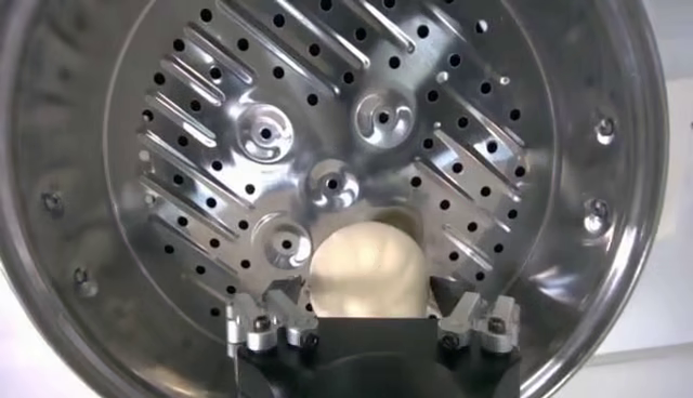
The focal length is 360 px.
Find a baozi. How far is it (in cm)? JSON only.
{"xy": [368, 270], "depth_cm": 23.5}
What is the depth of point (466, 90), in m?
0.21
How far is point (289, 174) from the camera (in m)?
0.23
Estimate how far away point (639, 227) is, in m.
0.16
